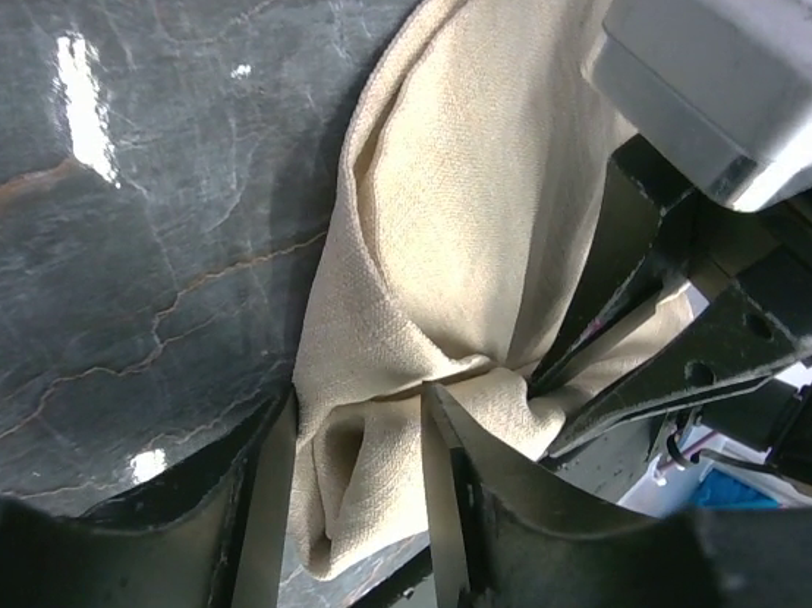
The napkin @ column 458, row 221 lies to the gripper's right.
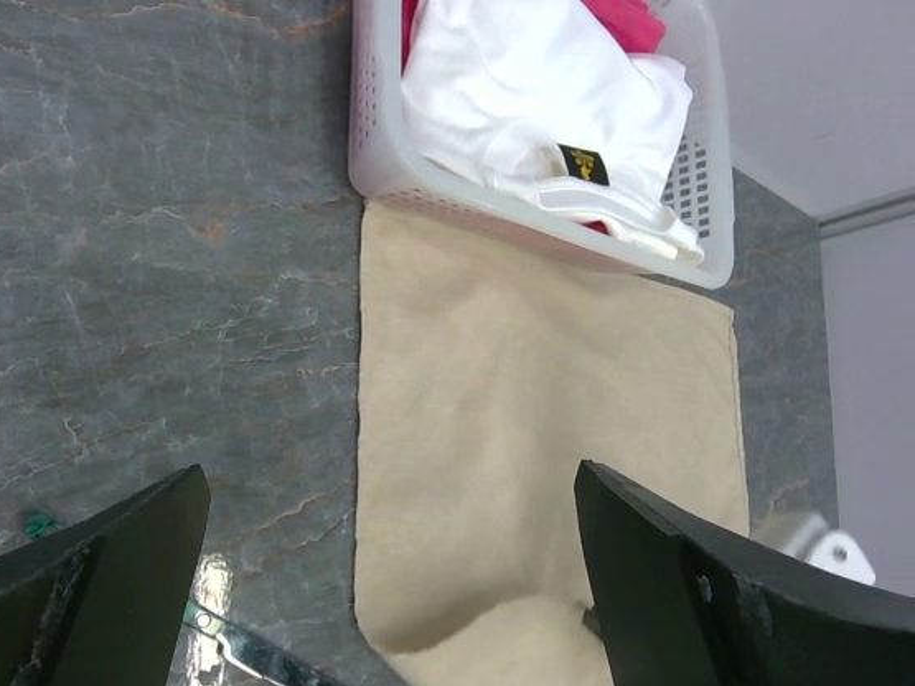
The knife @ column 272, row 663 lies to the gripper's left.
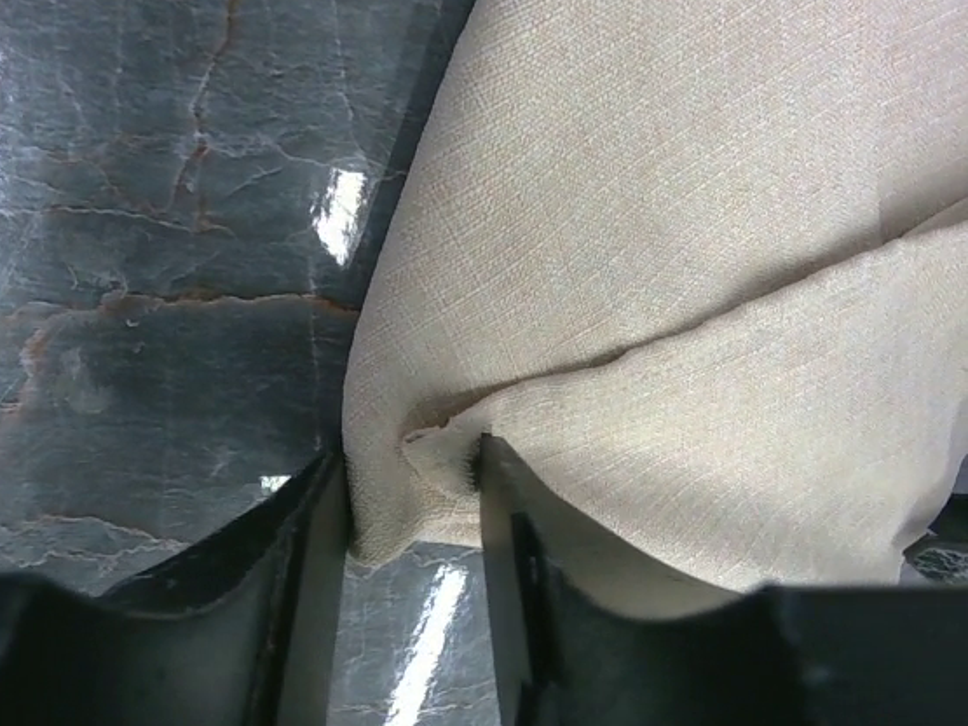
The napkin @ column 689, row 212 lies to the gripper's right.
